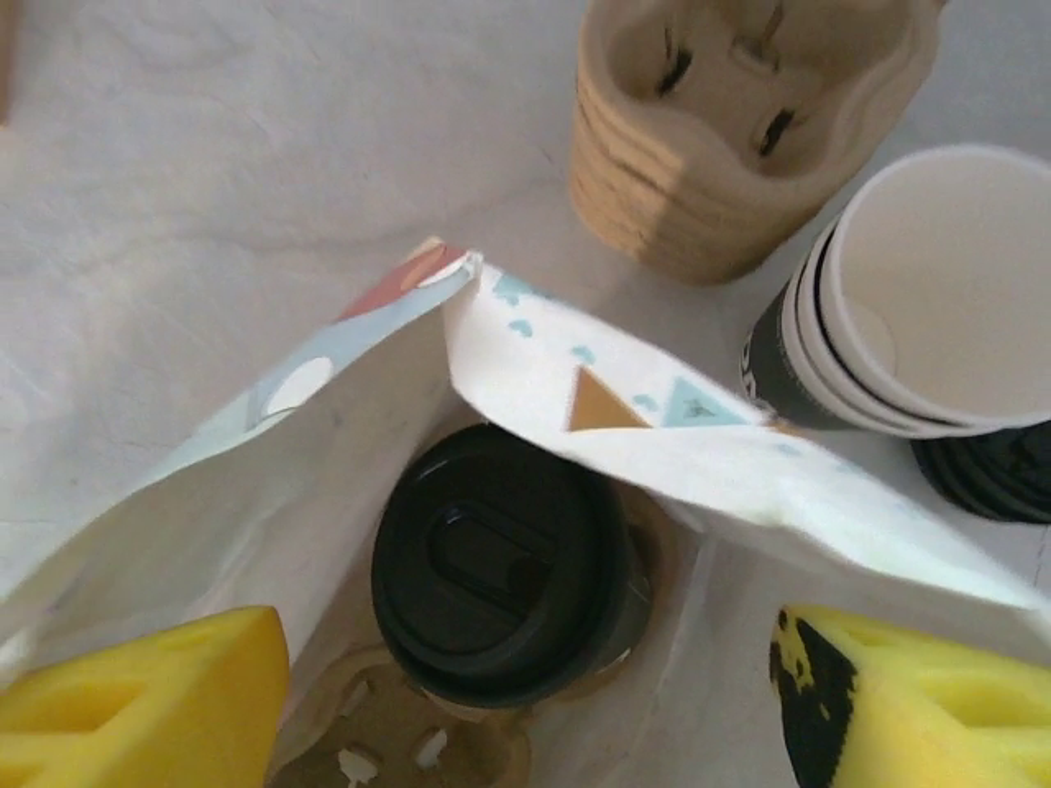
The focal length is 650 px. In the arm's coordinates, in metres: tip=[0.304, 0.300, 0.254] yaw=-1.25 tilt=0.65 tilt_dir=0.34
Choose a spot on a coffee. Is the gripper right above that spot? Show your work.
Coffee: at (501, 567)
Spot straight below the gripper: (532, 582)
Gap right in the picture ≈ -0.008 m
Gap up in the picture ≈ 0.005 m
Picture right, in the arm's axes = (cos(yaw), sin(yaw)) = (cos(-1.25), sin(-1.25)) = (0.315, -0.949)
Picture up, in the arm's axes = (-sin(yaw), cos(yaw)) = (0.949, 0.315)
Move = gap right · picture right + gap up · picture up = -0.008 · (0.315, -0.949) + 0.005 · (0.949, 0.315) = (0.002, 0.009) m
Target = tip + move = (0.304, 0.300) + (0.002, 0.009) = (0.306, 0.309) m
Distance to move = √(0.002² + 0.009²) = 0.009 m
Lined up (within 0.02 m)? 0.009 < 0.02, so yes
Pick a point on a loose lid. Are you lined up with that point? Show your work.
Loose lid: at (986, 476)
Spot straight below the gripper: (532, 582)
Gap right in the picture ≈ 0.199 m
Gap up in the picture ≈ 0.033 m
Picture right, in the arm's axes = (cos(yaw), sin(yaw)) = (cos(-1.25), sin(-1.25)) = (0.315, -0.949)
Picture up, in the arm's axes = (-sin(yaw), cos(yaw)) = (0.949, 0.315)
Move = gap right · picture right + gap up · picture up = 0.199 · (0.315, -0.949) + 0.033 · (0.949, 0.315) = (0.094, -0.178) m
Target = tip + move = (0.304, 0.300) + (0.094, -0.178) = (0.398, 0.122) m
Distance to move = √(0.094² + (-0.178)²) = 0.201 m
Lined up (within 0.02 m)? 0.201 ≥ 0.02, so no
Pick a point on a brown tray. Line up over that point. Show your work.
Brown tray: at (394, 747)
Spot straight below the gripper: (532, 582)
Gap right in the picture ≈ -0.063 m
Gap up in the picture ≈ -0.082 m
Picture right, in the arm's axes = (cos(yaw), sin(yaw)) = (cos(-1.25), sin(-1.25)) = (0.315, -0.949)
Picture up, in the arm's axes = (-sin(yaw), cos(yaw)) = (0.949, 0.315)
Move = gap right · picture right + gap up · picture up = -0.063 · (0.315, -0.949) + (-0.082) · (0.949, 0.315) = (-0.098, 0.034) m
Target = tip + move = (0.304, 0.300) + (-0.098, 0.034) = (0.206, 0.334) m
Distance to move = √((-0.098)² + 0.034²) = 0.104 m
Lined up before the move (within 0.02 m)? 0.104 ≥ 0.02, so no
